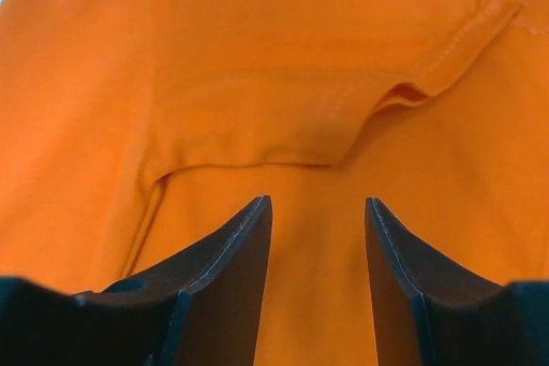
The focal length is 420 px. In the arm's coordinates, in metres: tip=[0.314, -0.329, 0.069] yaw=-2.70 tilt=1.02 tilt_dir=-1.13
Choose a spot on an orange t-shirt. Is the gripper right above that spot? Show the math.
Orange t-shirt: pixel (456, 58)
Spot straight below the gripper: (322, 210)
Offset right in the picture ≈ 0.062 m
Offset up in the picture ≈ 0.069 m
Picture right, in the arm's axes = (cos(yaw), sin(yaw)) = (cos(-2.70), sin(-2.70)) = (-0.904, -0.427)
Picture up, in the arm's axes = (-sin(yaw), cos(yaw)) = (0.427, -0.904)
Move = offset right × picture right + offset up × picture up = 0.062 × (-0.904, -0.427) + 0.069 × (0.427, -0.904) = (-0.027, -0.089) m
New position = tip + move = (0.314, -0.329) + (-0.027, -0.089) = (0.287, -0.418) m
Length of the move = √((-0.027)² + (-0.089)²) = 0.093 m
Lined up (within 0.02 m)? 0.093 ≥ 0.02, so no
